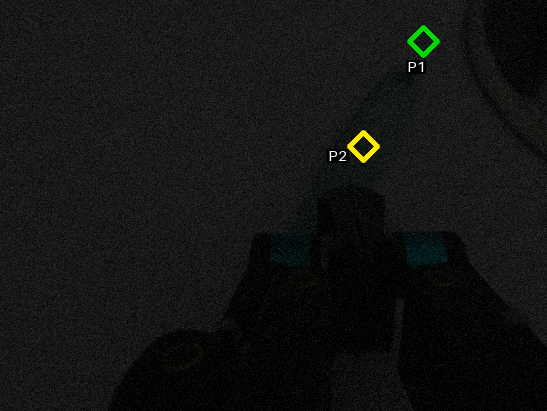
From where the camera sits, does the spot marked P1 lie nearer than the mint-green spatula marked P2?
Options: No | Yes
No
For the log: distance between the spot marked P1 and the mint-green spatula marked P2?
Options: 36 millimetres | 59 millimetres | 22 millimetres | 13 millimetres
59 millimetres
